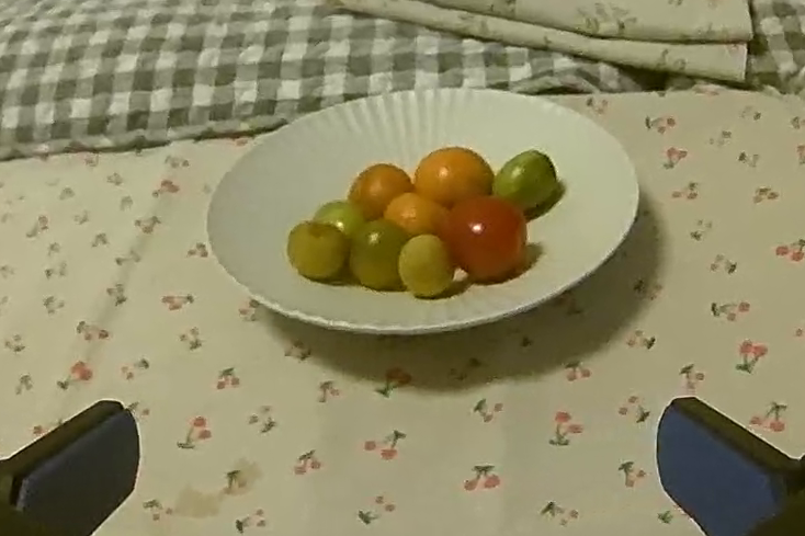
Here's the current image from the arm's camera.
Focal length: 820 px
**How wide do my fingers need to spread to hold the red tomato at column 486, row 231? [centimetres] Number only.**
3.7

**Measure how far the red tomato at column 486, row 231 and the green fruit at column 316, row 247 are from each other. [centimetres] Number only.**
7.8

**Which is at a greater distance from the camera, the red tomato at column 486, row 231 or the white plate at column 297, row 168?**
white plate

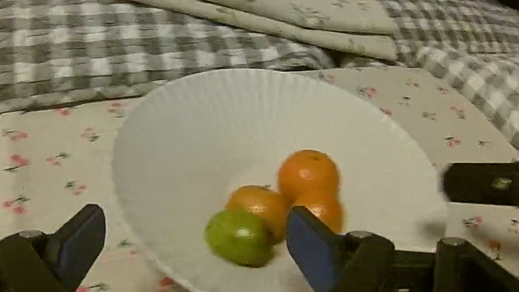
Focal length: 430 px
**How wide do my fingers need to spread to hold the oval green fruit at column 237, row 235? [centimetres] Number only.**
3.6

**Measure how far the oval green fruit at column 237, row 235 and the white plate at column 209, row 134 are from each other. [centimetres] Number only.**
10.1

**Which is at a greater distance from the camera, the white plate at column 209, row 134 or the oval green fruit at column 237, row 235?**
white plate

